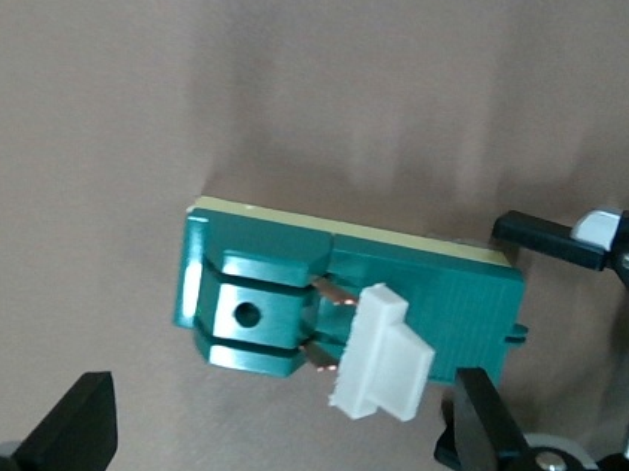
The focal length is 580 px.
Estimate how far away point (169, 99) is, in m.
0.214
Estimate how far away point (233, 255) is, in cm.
17.7
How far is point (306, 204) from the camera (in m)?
0.219
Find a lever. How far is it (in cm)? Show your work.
Pixel: (380, 373)
Opposite edges: (370, 415), (404, 299)
Size in the image = √((404 − 370)² + (415 − 299)²) = 121 px
Actual size ≈ 3.6 cm
Depth = focal length × actual size ÷ size in the image = 580 × 3.6 ÷ 121 = 17.3 cm
